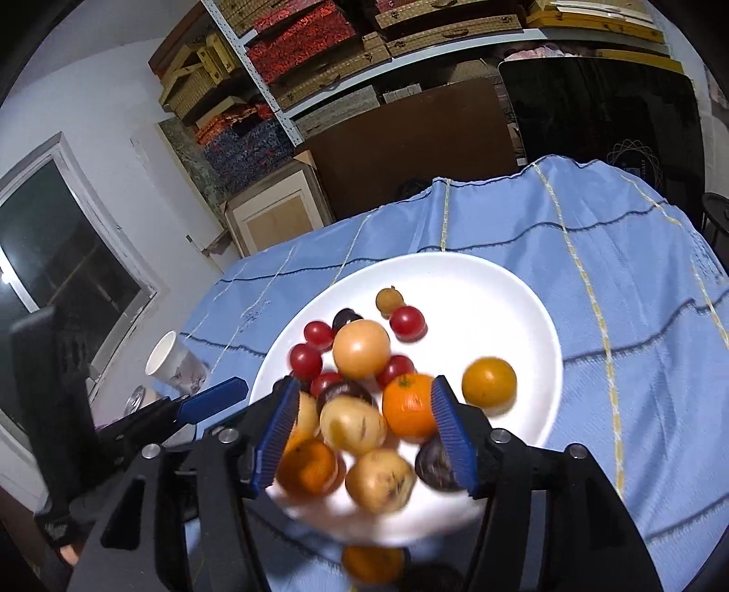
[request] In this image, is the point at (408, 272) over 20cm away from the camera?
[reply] Yes.
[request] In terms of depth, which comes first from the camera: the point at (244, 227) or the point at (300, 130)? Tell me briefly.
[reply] Going with the point at (300, 130).
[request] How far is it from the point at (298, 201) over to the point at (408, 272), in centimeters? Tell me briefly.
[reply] About 109.3cm apart.
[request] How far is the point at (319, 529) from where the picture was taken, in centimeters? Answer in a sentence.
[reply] It's roughly 12.9cm from the lens.
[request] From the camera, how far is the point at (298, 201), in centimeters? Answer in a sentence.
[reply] The depth is 120.4cm.
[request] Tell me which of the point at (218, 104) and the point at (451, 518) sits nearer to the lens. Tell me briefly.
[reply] the point at (451, 518)
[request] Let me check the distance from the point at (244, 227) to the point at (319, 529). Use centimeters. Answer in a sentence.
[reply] They're about 152.0cm apart.
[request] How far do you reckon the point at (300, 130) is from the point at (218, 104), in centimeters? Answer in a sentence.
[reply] They're about 65.6cm apart.
